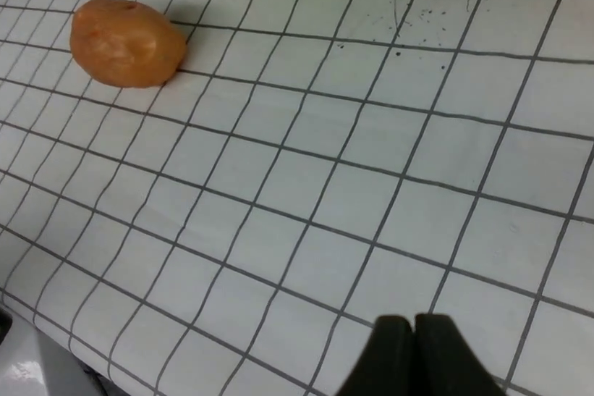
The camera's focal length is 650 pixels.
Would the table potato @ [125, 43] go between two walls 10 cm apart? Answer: yes
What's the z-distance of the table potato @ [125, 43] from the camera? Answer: Roughly 45.7 cm.
